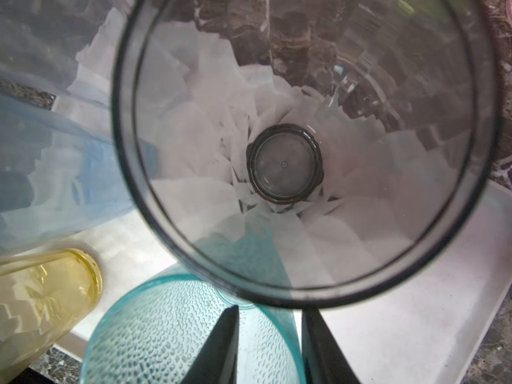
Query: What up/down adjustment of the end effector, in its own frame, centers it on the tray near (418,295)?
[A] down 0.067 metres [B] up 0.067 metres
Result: A
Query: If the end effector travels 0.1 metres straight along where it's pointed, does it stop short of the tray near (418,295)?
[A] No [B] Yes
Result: A
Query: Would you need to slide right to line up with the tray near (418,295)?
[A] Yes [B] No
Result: A
